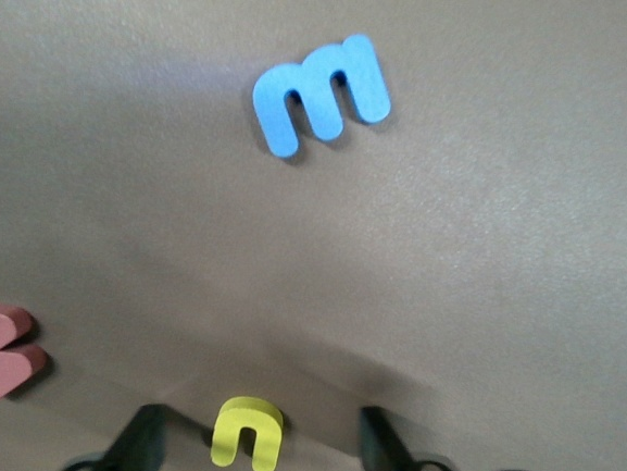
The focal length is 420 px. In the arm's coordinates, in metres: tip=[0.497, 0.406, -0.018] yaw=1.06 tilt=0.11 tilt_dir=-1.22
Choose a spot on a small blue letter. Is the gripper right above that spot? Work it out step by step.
Small blue letter: pixel (353, 59)
Where the gripper would land: (261, 416)
Offset right in the image ≈ 0.031 m
Offset up in the image ≈ 0.123 m
Image right, in the arm's axes = (cos(yaw), sin(yaw)) = (cos(1.06), sin(1.06)) = (0.489, 0.872)
Image up, in the arm's axes = (-sin(yaw), cos(yaw)) = (-0.872, 0.489)
Move = offset right × image right + offset up × image up = 0.031 × (0.489, 0.872) + 0.123 × (-0.872, 0.489) = (-0.092, 0.087) m
Target = tip + move = (0.497, 0.406) + (-0.092, 0.087) = (0.405, 0.493) m
Distance to move = √((-0.092)² + 0.087²) = 0.127 m
Lined up (within 0.02 m)? 0.127 ≥ 0.02, so no
